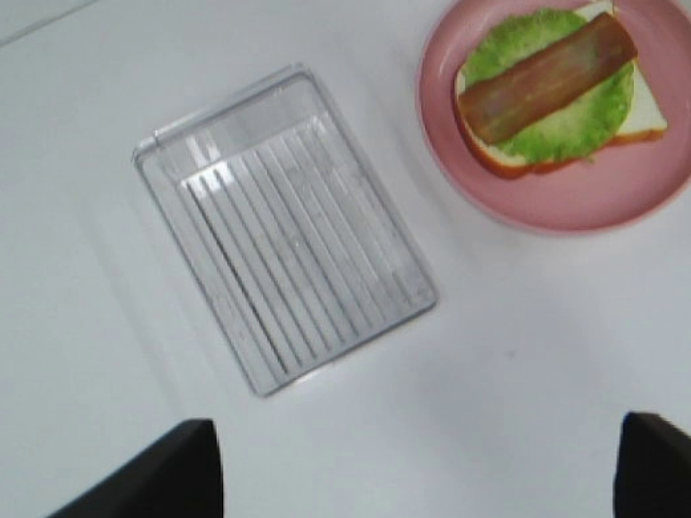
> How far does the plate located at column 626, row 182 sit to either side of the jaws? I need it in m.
It comes to 0.155 m right.
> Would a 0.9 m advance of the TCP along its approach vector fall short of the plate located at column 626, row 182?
nope
